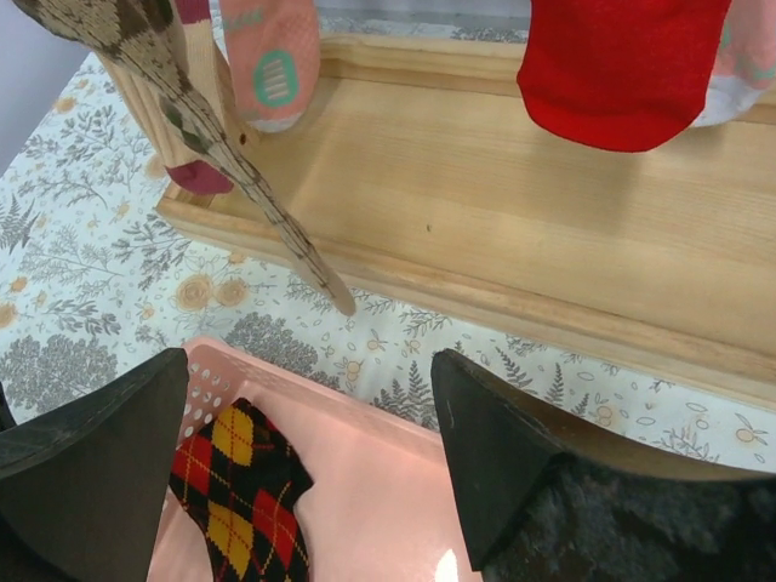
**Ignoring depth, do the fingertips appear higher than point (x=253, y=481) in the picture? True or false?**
true

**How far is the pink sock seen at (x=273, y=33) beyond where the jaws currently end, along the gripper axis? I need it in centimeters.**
36.9 centimeters

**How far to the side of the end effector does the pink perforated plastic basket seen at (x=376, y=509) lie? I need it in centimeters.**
right 4.7 centimeters

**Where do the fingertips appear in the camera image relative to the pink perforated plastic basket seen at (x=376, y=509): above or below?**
above

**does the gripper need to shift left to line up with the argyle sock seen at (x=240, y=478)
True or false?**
true

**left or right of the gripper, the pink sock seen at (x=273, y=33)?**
left

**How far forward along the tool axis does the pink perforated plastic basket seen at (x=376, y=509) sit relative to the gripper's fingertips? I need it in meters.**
0.041 meters

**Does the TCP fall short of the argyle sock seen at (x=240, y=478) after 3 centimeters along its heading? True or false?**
true

